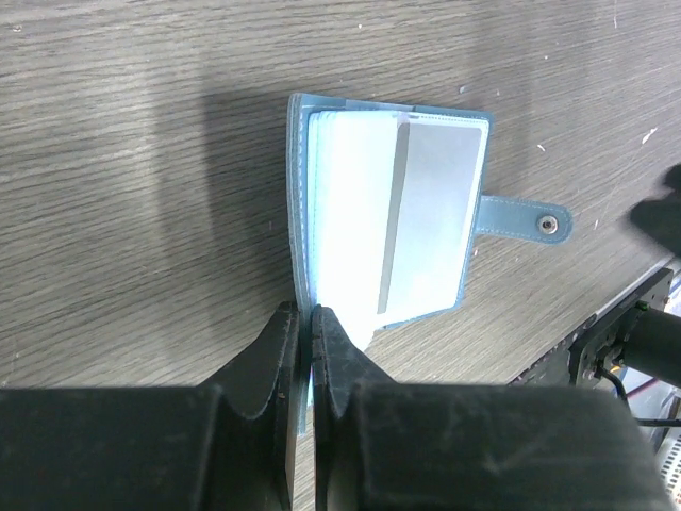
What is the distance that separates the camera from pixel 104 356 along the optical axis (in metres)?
0.144

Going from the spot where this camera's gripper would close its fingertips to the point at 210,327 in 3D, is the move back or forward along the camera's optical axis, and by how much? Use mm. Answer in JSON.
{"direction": "forward", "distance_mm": 19}

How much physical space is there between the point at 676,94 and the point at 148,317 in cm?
45.2

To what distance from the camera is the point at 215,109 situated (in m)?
0.145

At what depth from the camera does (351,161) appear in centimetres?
15.4

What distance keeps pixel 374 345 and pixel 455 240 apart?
0.066 metres

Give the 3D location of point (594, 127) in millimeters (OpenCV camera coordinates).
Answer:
(171, -87, 320)

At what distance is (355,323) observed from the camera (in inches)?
7.22

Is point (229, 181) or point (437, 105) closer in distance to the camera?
point (229, 181)

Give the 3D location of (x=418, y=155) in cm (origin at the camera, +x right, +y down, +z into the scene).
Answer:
(3.1, -3.9, 18.4)

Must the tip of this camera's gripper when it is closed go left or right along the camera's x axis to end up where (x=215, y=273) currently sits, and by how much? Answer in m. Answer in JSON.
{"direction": "left", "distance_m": 0.032}

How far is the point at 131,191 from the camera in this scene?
135 millimetres

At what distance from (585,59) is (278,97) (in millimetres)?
222

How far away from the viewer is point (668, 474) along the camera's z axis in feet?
0.102

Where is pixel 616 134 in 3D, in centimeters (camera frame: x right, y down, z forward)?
(20.1, -8.8, 34.7)

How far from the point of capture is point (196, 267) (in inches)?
6.17

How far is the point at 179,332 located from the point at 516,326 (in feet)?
0.830

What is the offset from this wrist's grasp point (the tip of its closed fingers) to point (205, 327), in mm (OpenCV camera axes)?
(-37, 8, 18)

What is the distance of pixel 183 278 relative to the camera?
0.155m

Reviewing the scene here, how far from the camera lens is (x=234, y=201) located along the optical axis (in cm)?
15.9

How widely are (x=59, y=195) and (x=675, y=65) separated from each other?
44.8cm

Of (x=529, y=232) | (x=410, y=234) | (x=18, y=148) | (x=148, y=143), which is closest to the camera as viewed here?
(x=18, y=148)

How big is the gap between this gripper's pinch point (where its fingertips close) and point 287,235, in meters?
0.041

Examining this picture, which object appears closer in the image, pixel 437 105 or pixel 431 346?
pixel 437 105

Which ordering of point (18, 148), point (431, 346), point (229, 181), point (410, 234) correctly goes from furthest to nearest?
point (431, 346), point (410, 234), point (229, 181), point (18, 148)

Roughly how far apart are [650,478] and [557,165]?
30.4cm
